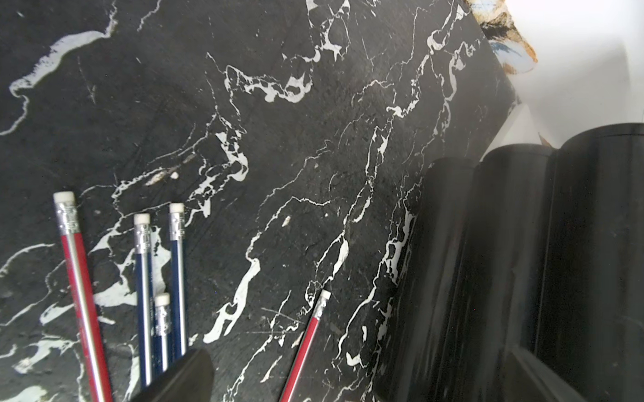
The spot at (x=606, y=198) has a depth from the camera of 14.4 cm.
Taking depth into account, the spot at (x=263, y=260) and the spot at (x=233, y=171) are 5.8 cm apart.
Comparing the spot at (x=175, y=238) and the spot at (x=572, y=4), the smaller distance from the camera belongs to the spot at (x=175, y=238).
Between the spot at (x=263, y=260) and the spot at (x=551, y=389), the one that comes first in depth is the spot at (x=551, y=389).
The spot at (x=233, y=171) lies at roughly 20.6 cm from the camera.
Measured from the camera, the spot at (x=69, y=393) is 16.4 cm away.
